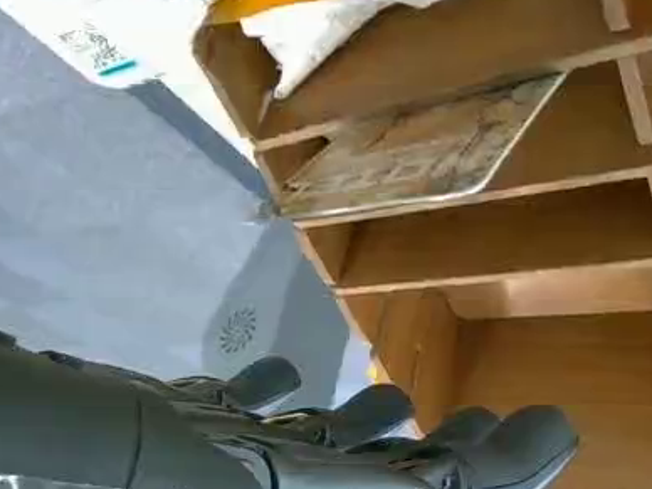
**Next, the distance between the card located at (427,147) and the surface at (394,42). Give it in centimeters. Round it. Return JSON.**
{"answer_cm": 5}

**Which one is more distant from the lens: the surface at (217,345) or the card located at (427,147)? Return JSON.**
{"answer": "surface at (217,345)"}

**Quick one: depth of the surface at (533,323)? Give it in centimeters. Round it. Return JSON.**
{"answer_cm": 26}

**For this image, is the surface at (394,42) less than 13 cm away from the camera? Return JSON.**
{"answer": false}

